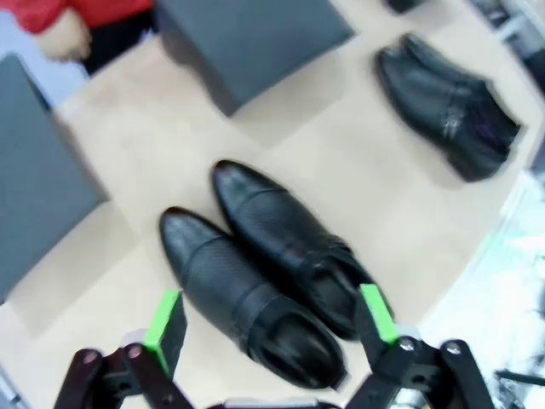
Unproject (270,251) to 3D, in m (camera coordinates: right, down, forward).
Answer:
(-0.002, 0.042, 0.306)

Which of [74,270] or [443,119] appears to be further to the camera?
[443,119]

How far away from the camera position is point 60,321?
30.9 cm

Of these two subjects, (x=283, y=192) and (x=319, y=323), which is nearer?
(x=319, y=323)

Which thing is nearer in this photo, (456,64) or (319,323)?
(319,323)

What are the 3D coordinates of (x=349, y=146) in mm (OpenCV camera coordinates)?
(108, -87, 417)

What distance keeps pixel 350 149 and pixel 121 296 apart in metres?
0.357

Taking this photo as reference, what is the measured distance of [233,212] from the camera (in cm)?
33.3

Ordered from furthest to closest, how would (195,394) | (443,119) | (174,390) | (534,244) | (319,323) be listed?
(534,244) > (443,119) > (195,394) > (319,323) > (174,390)

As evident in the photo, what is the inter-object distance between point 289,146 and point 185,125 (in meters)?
0.141

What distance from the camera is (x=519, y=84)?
534 millimetres

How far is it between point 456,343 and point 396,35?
56.0 centimetres

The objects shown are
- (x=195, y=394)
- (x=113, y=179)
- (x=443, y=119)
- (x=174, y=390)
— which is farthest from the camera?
(x=443, y=119)

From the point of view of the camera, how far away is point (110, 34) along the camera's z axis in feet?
1.546

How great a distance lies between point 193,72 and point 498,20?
1916mm

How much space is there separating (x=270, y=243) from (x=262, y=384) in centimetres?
18.6

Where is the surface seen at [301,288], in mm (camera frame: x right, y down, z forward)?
(27, 75, 285)

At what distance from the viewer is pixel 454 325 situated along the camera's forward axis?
21.36 inches

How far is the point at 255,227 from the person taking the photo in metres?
0.319

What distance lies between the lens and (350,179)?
1.340ft

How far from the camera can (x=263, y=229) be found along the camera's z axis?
12.46 inches

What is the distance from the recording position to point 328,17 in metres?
0.372

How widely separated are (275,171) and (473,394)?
0.348m
